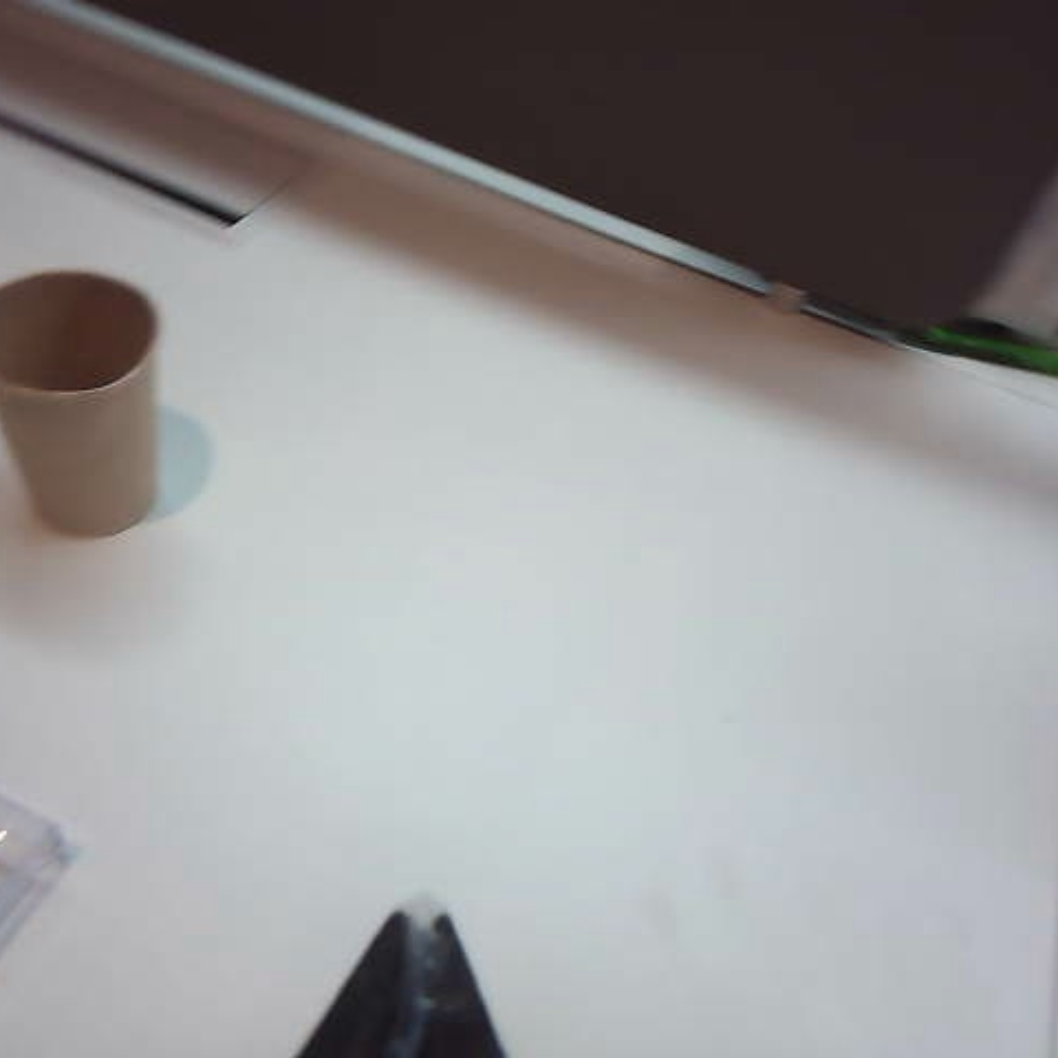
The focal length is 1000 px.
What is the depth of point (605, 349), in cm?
58.3
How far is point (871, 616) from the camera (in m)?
0.478
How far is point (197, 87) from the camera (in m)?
0.700
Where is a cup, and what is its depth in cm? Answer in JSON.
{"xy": [67, 397], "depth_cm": 36.5}
